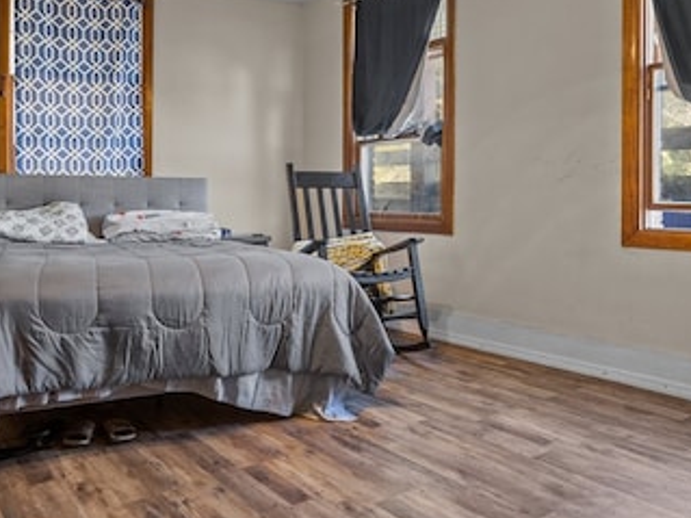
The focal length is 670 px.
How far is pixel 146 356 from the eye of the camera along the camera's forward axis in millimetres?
2343

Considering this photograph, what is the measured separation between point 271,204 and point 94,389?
3.23 meters

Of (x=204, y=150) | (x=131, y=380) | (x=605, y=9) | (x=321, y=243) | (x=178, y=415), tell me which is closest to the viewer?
(x=131, y=380)

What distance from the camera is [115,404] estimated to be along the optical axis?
2885mm

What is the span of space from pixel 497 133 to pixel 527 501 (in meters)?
2.33

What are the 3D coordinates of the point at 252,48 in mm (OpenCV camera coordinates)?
(-751, -1688, 5175)

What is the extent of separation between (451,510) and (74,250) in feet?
6.91

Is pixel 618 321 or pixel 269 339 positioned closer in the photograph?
pixel 269 339

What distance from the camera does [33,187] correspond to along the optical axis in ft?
13.4

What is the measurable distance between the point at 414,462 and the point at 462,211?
2.10 metres

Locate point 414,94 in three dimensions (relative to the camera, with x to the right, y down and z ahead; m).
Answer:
(0.45, -1.09, 4.32)

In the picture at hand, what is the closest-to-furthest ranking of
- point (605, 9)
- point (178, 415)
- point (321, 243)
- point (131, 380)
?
point (131, 380)
point (178, 415)
point (605, 9)
point (321, 243)

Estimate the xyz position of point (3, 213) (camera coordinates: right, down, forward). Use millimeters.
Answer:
(-2041, -275, 3830)

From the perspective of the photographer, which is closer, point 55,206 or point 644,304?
point 644,304

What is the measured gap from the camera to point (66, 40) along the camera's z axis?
14.3ft

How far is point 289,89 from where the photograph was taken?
17.6ft

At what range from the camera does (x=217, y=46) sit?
5.01m

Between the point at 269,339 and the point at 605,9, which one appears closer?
the point at 269,339

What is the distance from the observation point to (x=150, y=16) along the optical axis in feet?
15.4

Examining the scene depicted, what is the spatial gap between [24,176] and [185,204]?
1.04 m

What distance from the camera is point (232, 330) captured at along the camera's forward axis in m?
2.50

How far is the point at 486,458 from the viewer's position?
232 cm

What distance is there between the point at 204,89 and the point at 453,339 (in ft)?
8.60
